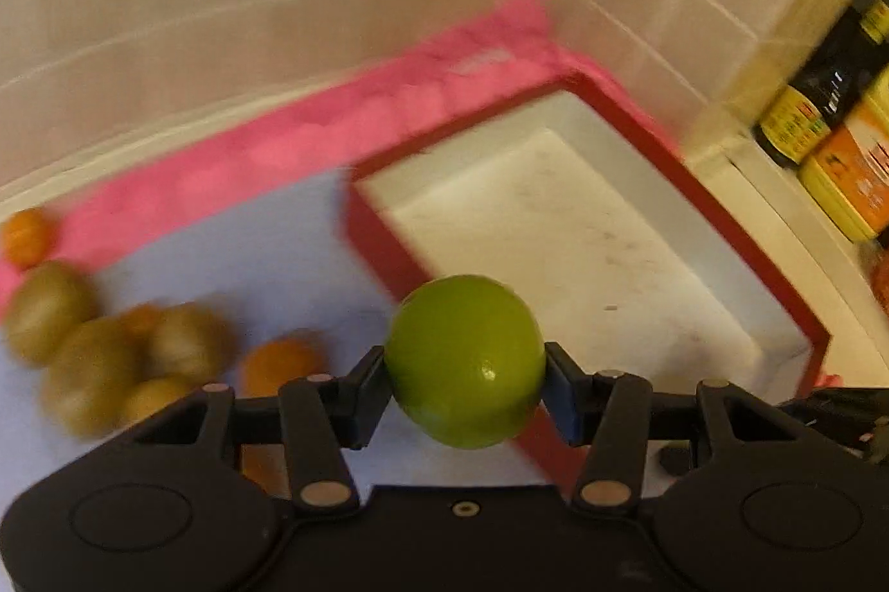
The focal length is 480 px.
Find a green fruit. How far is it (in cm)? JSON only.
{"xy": [464, 351], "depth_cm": 12.0}
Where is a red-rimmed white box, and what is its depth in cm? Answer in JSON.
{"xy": [546, 192], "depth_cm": 37.4}
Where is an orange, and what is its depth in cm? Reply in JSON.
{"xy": [275, 363], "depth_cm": 22.7}
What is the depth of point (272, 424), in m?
0.089
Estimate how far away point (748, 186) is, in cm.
54.4
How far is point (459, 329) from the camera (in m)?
0.123
